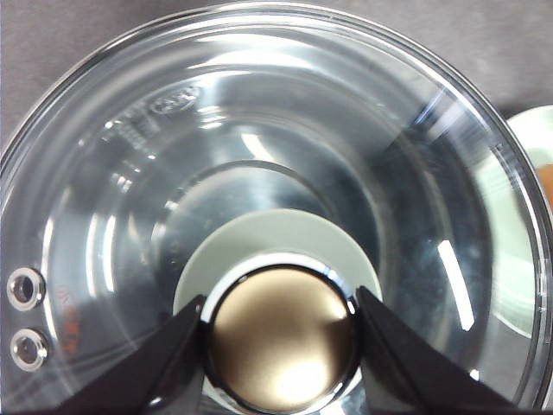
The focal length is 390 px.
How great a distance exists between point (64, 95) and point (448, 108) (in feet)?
0.576

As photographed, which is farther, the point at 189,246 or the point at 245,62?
the point at 189,246

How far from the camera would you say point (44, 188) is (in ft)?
0.613

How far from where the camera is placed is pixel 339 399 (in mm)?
70

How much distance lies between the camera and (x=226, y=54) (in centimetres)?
19.3

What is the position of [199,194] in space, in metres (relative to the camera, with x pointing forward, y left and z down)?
(0.276, 0.062, -0.009)

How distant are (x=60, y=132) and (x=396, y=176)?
0.612 feet

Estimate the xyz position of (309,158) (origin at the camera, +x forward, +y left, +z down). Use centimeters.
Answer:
(27.9, -1.6, -3.4)

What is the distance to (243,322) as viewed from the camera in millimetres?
99

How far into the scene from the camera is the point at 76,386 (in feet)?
0.604

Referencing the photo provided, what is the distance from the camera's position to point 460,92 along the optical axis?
0.579 feet

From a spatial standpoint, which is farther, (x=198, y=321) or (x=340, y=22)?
(x=340, y=22)

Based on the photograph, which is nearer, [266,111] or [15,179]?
[15,179]

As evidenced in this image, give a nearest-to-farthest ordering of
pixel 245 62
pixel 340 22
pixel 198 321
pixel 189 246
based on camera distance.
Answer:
1. pixel 198 321
2. pixel 340 22
3. pixel 245 62
4. pixel 189 246

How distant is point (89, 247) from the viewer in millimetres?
218

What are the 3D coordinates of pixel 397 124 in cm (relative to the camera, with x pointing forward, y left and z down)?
(21.5, -6.0, -4.5)

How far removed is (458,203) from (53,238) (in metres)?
0.208

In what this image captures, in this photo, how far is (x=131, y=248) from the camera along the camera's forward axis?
253 mm

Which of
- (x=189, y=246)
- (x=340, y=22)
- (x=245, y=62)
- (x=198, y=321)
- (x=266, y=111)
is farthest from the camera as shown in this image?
(x=189, y=246)

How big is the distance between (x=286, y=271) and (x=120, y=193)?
0.159 meters

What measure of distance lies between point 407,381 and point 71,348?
18.1cm

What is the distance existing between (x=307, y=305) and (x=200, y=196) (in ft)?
0.624

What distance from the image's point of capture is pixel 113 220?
0.233 m
